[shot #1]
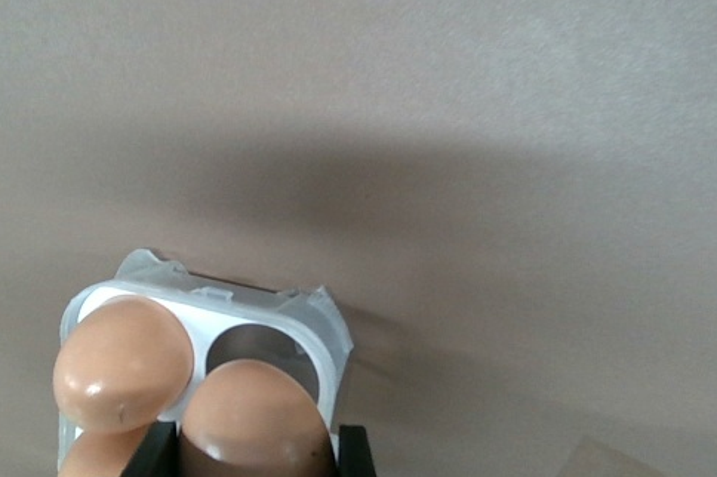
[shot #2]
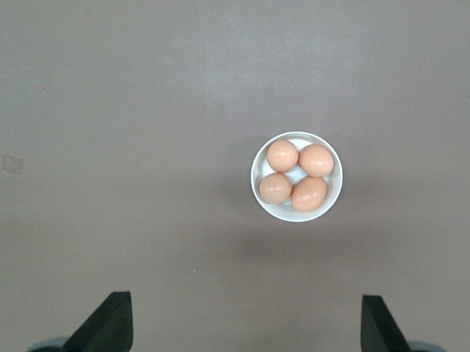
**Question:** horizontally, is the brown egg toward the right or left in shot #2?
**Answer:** right

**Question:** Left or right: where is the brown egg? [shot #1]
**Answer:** left

